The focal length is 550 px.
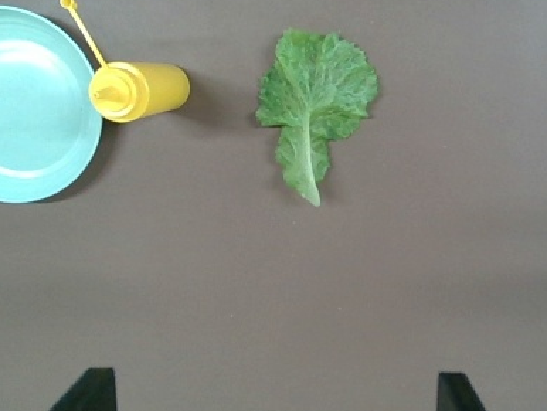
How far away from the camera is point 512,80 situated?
0.533 meters

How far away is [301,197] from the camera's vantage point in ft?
1.922

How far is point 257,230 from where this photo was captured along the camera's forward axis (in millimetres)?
599

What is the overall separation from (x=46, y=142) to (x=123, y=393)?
30.0 centimetres

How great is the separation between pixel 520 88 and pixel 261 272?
33.5cm

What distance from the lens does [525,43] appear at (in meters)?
0.524

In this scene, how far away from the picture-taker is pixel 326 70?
54.1 cm

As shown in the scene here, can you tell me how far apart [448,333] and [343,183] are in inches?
8.15

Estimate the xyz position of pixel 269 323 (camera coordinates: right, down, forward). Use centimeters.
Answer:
(-0.3, 13.2, 62.2)

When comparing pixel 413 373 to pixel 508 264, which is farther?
pixel 413 373

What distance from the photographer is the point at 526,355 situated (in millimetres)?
597

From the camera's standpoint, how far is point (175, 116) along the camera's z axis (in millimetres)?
581

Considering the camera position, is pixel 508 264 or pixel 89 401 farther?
pixel 508 264

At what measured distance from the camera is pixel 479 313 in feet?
1.945

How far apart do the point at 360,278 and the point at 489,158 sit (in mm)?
188

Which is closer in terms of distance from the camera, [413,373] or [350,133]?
[350,133]

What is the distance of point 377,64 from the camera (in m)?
0.546

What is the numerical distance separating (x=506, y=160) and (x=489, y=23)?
14.1cm

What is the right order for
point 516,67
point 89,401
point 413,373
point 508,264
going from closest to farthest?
point 89,401 < point 516,67 < point 508,264 < point 413,373

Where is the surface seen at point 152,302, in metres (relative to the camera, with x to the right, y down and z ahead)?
(-0.134, 0.108, 0.631)

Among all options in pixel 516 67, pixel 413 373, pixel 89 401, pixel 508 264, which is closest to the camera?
pixel 89 401

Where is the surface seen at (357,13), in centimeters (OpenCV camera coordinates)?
(8.5, -19.2, 53.7)

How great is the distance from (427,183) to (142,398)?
0.411m
